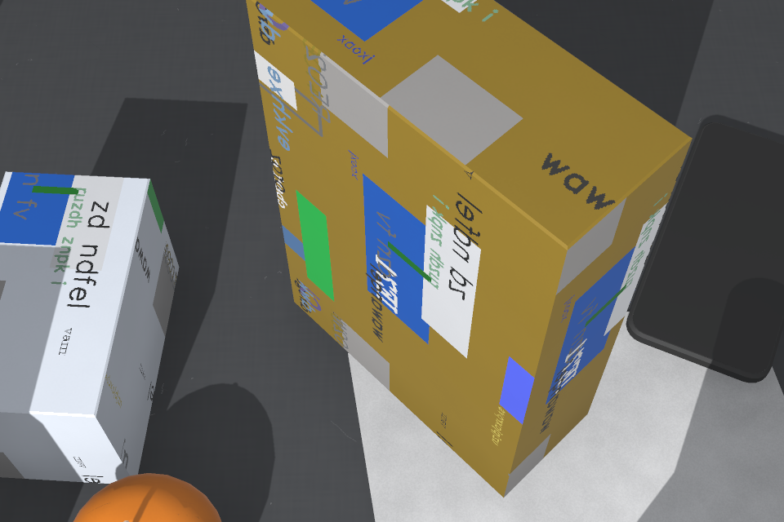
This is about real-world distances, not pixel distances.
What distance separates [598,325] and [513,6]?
315 millimetres

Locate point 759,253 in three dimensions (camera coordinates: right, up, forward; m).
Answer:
(0.190, 0.004, 0.549)

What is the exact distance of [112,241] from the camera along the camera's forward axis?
47.1 cm

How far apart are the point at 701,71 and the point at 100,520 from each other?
1.392 feet

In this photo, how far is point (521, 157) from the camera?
32.5 cm

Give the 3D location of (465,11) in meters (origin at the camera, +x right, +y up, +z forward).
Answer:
(0.025, 0.085, 0.359)

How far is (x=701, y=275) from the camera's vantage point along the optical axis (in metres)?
0.54

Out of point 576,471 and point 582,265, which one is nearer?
point 582,265

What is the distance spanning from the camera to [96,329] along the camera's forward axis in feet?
1.47

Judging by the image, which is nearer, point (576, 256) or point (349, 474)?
point (576, 256)

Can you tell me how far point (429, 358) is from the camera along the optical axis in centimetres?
44.7

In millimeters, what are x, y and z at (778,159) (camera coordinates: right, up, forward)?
(212, 56, 582)

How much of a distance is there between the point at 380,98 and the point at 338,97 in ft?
0.08

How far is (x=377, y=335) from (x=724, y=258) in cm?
19.4

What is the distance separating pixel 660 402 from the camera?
513 mm

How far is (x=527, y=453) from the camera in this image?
461mm

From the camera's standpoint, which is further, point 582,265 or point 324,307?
point 324,307

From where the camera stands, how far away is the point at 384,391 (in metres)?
0.52

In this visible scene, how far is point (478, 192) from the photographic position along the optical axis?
0.33 meters

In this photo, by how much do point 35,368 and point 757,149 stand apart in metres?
0.39

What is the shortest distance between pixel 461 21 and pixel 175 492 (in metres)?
0.22
